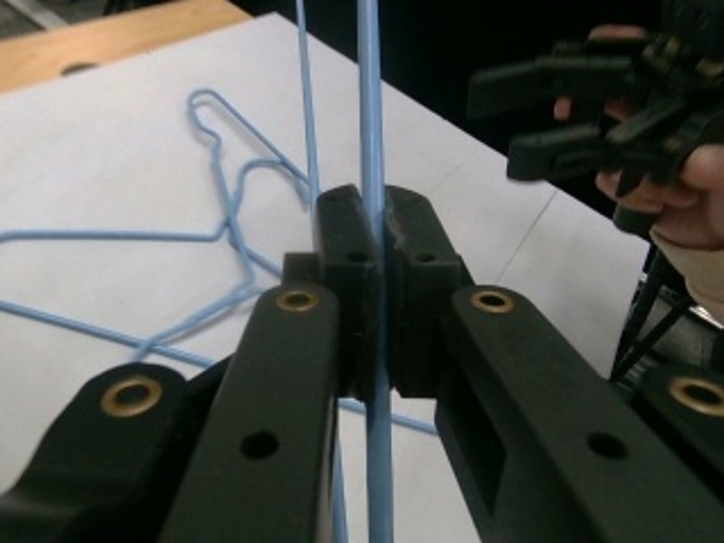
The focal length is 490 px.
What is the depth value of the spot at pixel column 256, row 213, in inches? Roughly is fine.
It's about 15in away.

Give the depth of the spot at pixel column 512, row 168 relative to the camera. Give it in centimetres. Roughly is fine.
Somewhere near 24cm.

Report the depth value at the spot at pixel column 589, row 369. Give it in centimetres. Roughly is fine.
It's 7cm away.

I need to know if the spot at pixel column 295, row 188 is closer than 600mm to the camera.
yes

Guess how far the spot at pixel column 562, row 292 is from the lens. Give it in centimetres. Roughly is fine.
It's 43cm away.

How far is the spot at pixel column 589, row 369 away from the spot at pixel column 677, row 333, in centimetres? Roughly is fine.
Close to 167cm.

